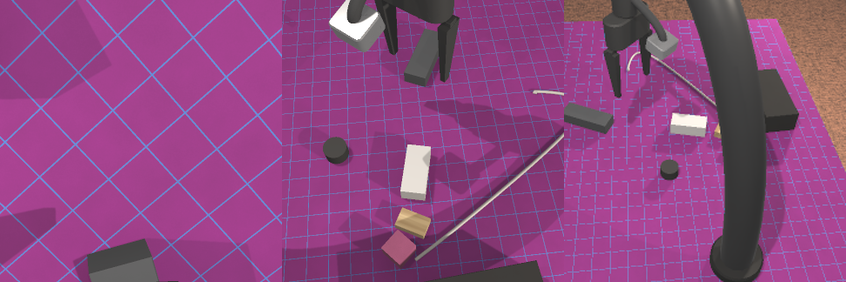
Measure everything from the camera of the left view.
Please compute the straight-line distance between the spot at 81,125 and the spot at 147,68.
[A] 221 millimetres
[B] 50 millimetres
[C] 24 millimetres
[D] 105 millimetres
[B] 50 millimetres
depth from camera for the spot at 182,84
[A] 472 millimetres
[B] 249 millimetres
[B] 249 millimetres
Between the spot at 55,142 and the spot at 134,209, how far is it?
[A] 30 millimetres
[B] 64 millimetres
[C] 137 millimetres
[B] 64 millimetres
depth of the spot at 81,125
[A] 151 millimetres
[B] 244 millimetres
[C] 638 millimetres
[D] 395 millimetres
[B] 244 millimetres
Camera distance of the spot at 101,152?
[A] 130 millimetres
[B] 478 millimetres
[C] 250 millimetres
[C] 250 millimetres
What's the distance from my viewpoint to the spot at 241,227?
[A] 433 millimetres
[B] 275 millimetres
[B] 275 millimetres
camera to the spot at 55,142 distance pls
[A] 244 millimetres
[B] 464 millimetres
[A] 244 millimetres
